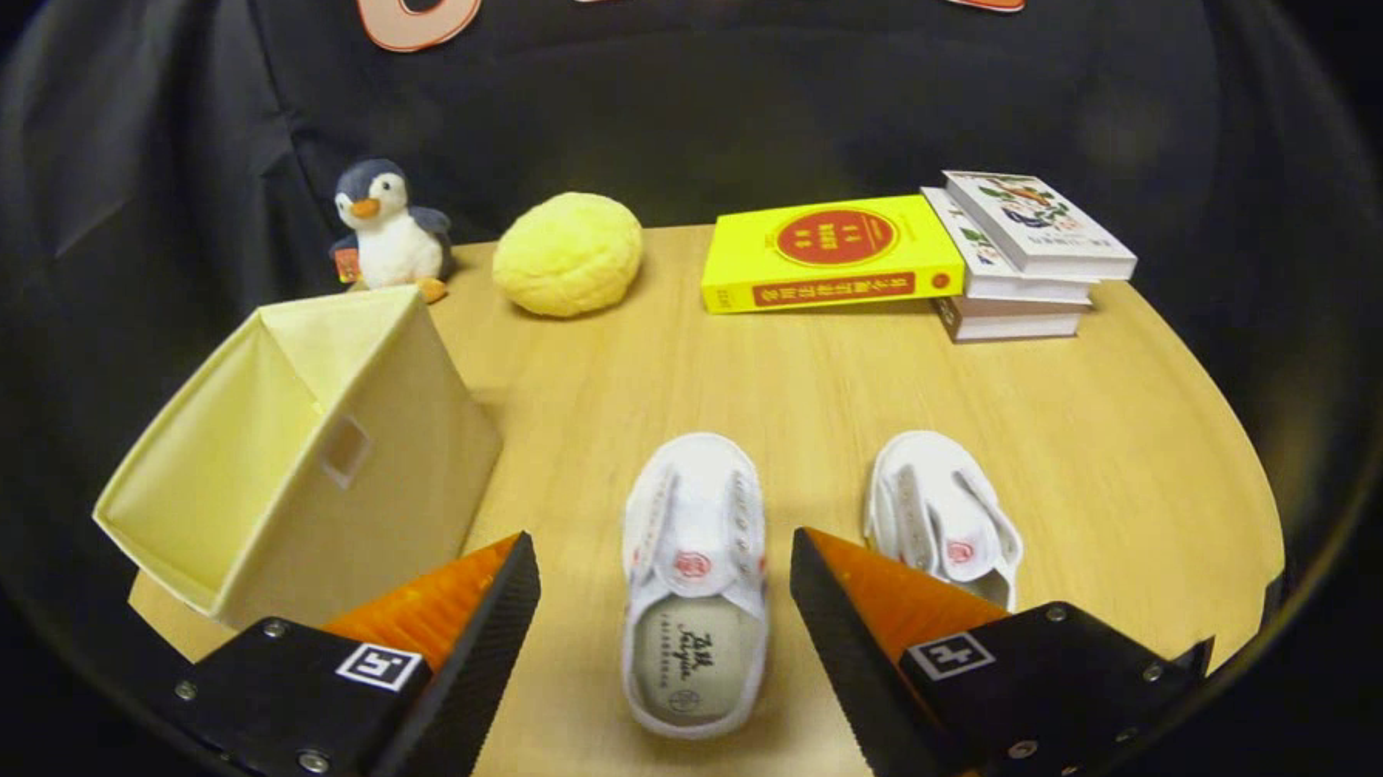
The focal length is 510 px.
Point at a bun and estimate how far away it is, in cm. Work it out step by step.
Location: (567, 252)
Opposite edges: (493, 255), (643, 255)
Size in the image = 643 − 493 = 150 px
True size ≈ 16.3 cm
Distance = focal length × true size / size in the image = 510 × 16.3 / 150 = 55.4 cm
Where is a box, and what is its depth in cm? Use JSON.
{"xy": [309, 462], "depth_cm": 19.6}
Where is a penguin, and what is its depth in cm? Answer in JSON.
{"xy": [390, 226], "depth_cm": 58.2}
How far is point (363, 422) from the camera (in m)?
0.242
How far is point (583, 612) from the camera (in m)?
0.270
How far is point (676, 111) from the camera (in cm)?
68.6
